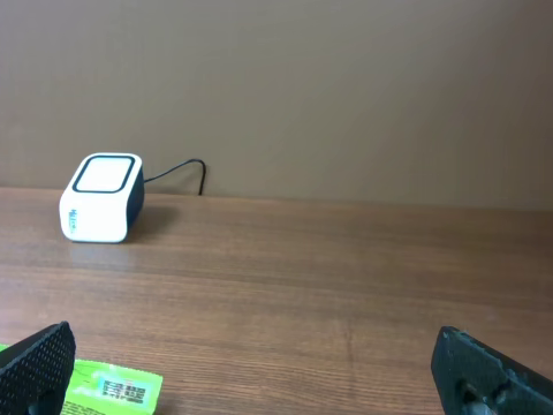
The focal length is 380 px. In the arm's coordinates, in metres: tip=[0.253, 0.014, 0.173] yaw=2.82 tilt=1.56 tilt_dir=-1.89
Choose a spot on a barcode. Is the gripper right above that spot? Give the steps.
Barcode: at (119, 391)
Going straight down, the gripper lands: below the image
Gap right in the image ≈ -0.093 m
Gap up in the image ≈ 0.112 m
Image right, in the arm's axes = (cos(yaw), sin(yaw)) = (cos(2.82), sin(2.82)) = (-0.949, 0.316)
Image up, in the arm's axes = (-sin(yaw), cos(yaw)) = (-0.316, -0.949)
Move = gap right × image right + gap up × image up = -0.093 × (-0.949, 0.316) + 0.112 × (-0.316, -0.949) = (0.053, -0.136) m
New position = tip + move = (0.253, 0.014) + (0.053, -0.136) = (0.306, -0.122) m
Length of the move = √(0.053² + (-0.136)²) = 0.146 m
Lined up (within 0.02 m)? 0.146 ≥ 0.02, so no
